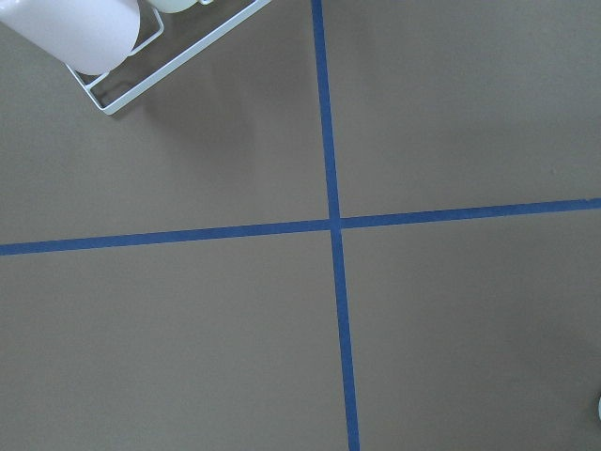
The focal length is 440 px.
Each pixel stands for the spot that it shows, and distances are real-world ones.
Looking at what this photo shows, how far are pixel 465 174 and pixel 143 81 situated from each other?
311 millimetres

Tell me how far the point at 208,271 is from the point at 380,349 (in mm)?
173

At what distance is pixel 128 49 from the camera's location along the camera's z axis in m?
0.325

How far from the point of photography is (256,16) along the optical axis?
0.419m

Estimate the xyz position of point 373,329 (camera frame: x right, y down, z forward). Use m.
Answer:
(0.066, 0.092, 0.398)

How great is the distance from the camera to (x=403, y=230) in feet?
1.324

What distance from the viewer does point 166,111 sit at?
413 millimetres

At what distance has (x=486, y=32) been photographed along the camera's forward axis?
16.36 inches

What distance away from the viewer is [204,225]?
40.6cm

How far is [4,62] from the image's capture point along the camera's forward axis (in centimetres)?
41.8

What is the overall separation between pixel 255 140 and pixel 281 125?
28mm

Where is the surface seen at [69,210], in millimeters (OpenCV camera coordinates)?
(-216, -16, 408)

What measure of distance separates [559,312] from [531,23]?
27.4cm

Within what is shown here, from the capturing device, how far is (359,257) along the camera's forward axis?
15.84 inches

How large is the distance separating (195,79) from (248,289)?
0.673 feet

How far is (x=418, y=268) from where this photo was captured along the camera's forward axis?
0.401 metres

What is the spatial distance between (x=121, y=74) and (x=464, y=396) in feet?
1.428

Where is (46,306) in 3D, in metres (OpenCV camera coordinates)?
(-0.235, 0.073, 0.402)
